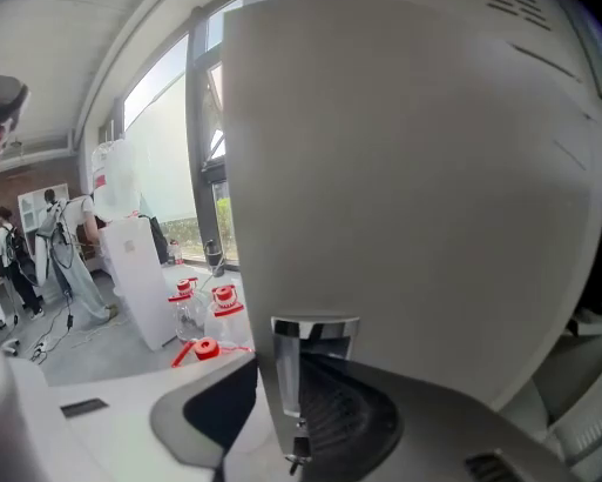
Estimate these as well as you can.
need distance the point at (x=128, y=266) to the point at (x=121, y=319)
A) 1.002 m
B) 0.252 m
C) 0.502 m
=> A)
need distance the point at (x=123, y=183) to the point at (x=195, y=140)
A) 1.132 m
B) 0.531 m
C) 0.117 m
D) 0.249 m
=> B)
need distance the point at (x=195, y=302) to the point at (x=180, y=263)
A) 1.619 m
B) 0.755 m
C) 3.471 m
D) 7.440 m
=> B)
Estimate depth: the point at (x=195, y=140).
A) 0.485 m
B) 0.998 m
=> B)
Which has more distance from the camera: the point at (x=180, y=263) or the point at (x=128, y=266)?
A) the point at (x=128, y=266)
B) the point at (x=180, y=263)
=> B)
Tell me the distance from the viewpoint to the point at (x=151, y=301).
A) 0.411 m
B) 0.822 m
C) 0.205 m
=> B)
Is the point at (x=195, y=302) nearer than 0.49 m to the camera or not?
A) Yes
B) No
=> B)
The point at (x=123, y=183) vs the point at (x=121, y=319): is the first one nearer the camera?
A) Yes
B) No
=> A)
